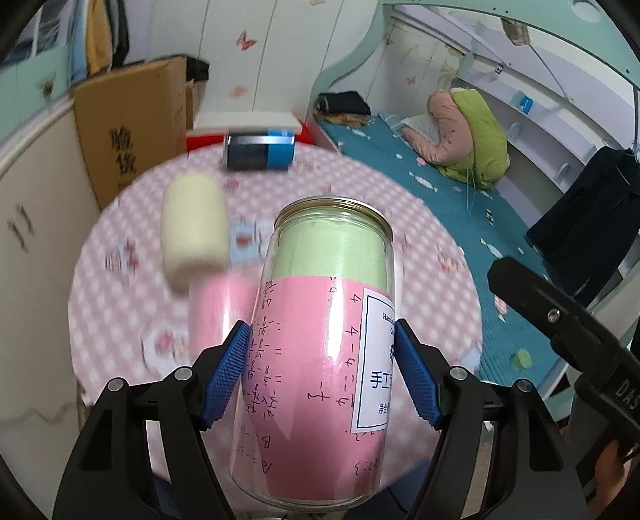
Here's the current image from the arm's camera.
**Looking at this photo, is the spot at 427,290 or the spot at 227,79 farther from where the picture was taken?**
spot at 227,79

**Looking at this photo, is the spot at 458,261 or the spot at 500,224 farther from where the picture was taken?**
spot at 500,224

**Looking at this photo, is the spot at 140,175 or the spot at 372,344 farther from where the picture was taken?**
spot at 140,175

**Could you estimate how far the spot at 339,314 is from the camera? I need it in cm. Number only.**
8.9

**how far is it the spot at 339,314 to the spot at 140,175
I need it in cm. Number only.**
113.4

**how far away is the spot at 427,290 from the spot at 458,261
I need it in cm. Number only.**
10.4

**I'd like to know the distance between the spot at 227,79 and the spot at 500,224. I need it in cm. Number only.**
181.8

